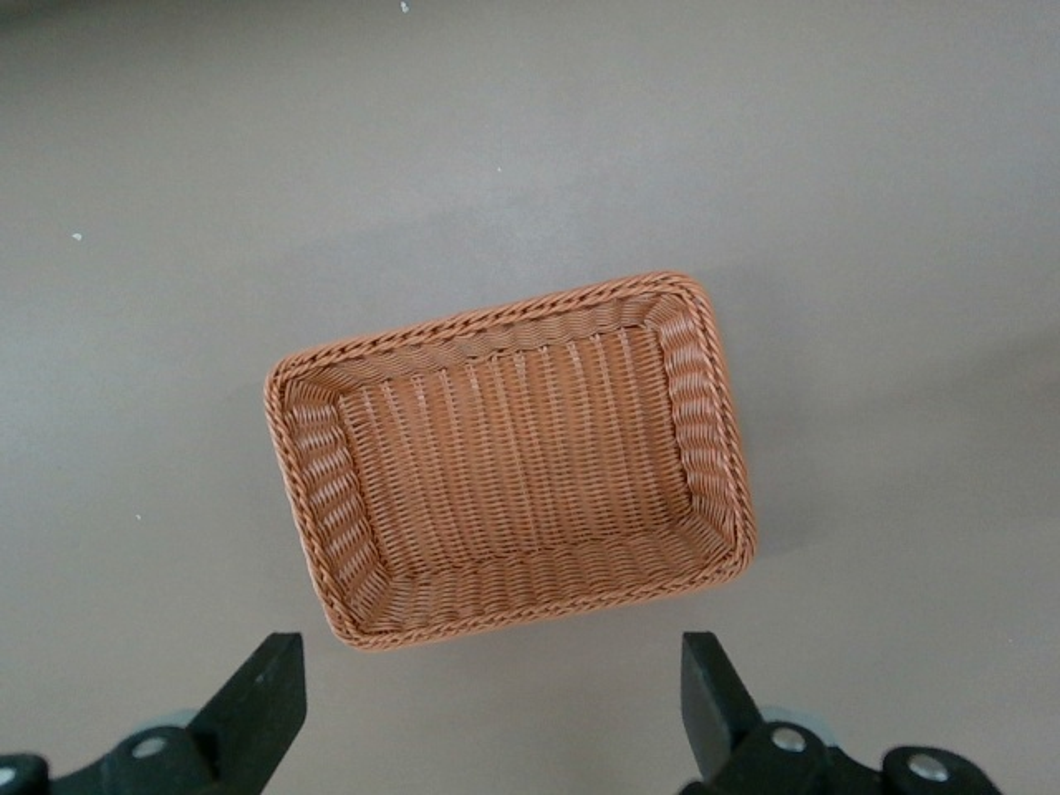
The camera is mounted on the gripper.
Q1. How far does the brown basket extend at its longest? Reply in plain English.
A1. around 339 mm

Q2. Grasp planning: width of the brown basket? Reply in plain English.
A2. Around 237 mm, I'd say.

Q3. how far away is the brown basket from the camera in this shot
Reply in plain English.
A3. Maybe 541 mm.

